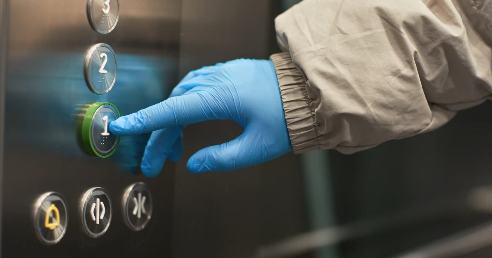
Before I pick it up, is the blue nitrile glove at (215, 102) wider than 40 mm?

yes

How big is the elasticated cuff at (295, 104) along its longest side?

96 mm, roughly.

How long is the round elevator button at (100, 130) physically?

It comes to about 45 mm.

